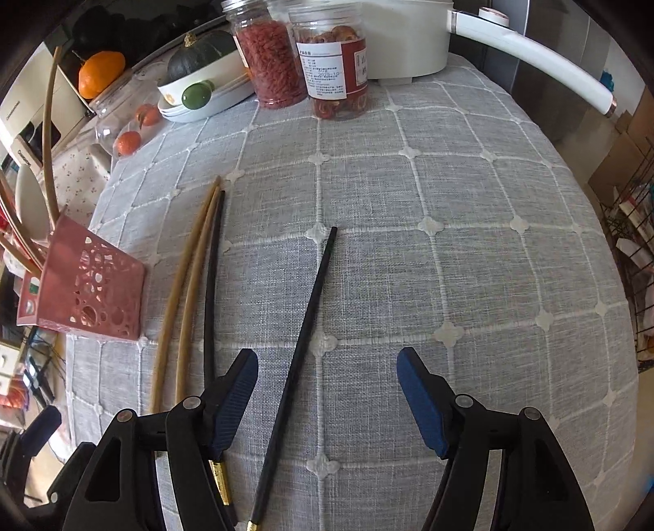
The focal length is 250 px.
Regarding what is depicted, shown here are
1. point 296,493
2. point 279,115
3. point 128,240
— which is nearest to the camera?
point 296,493

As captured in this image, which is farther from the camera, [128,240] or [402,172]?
[128,240]

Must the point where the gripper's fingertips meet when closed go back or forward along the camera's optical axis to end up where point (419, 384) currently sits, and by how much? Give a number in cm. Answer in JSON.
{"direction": "back", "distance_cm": 4.4}

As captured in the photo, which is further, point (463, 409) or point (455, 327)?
point (455, 327)

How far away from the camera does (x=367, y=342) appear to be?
132 mm

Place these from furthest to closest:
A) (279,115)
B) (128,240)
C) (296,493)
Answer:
(279,115)
(128,240)
(296,493)

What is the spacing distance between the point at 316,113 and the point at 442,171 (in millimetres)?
130

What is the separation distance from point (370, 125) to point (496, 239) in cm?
14.3

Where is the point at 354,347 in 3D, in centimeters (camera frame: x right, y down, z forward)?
(1.4, 3.2, 13.3)

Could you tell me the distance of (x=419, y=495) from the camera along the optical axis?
0.319 feet

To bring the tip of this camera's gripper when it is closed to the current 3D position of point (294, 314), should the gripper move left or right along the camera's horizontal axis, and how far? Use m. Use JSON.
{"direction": "left", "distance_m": 0.021}

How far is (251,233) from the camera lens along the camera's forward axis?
16.7cm

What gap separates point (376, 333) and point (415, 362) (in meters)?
0.038

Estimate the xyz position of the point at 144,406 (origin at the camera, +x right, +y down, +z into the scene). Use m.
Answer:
(-0.140, 0.090, 0.137)

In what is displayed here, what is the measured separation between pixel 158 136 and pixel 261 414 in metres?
0.377

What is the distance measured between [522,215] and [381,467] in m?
0.191

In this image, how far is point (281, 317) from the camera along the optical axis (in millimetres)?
144

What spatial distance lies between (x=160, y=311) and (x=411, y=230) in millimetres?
188

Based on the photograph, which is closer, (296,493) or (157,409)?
(296,493)

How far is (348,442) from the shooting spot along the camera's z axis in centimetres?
11.5

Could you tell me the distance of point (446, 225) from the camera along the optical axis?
147 millimetres

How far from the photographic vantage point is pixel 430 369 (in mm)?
122

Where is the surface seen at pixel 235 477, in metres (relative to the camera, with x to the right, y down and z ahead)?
(-0.057, 0.116, 0.114)

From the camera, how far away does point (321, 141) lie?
0.188 metres

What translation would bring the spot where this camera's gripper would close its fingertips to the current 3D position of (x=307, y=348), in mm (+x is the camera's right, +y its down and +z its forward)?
(-13, -3, 7)

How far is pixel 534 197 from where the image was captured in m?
0.142

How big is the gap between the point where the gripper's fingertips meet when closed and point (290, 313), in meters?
0.035
